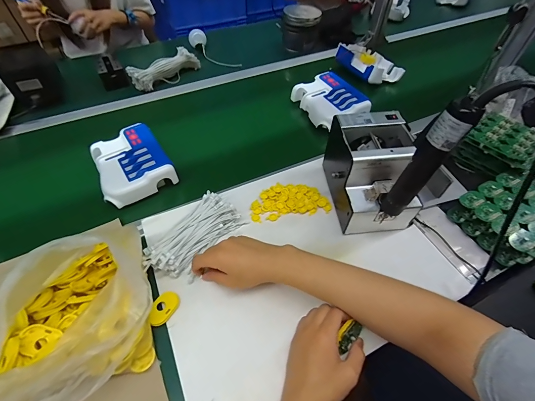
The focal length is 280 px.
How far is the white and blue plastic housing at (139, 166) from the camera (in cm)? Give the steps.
Edge pixels: (102, 195), (172, 162)
Real size ≈ 16.6 cm
Size in the image = √((172 - 102)² + (195 - 162)²) = 77 px
Distance from the camera = focal length · real size / size in the image = 280 · 16.6 / 77 = 60.4 cm
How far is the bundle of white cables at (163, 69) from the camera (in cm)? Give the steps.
Edge pixels: (131, 82), (196, 57)
Real size ≈ 21.8 cm
Size in the image = √((196 - 131)² + (82 - 57)²) = 70 px
Distance from the camera = focal length · real size / size in the image = 280 · 21.8 / 70 = 87.2 cm
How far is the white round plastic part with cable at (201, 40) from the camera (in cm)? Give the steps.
Edge pixels: (191, 30), (235, 67)
Real size ≈ 19.9 cm
Size in the image = √((235 - 191)² + (67 - 30)²) = 57 px
Distance from the camera = focal length · real size / size in the image = 280 · 19.9 / 57 = 97.8 cm
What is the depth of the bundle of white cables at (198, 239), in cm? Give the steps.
Edge pixels: (221, 198), (155, 269)
Real size ≈ 18.0 cm
Size in the image = √((221 - 155)² + (269 - 198)²) = 97 px
Distance from the camera = focal length · real size / size in the image = 280 · 18.0 / 97 = 52.0 cm
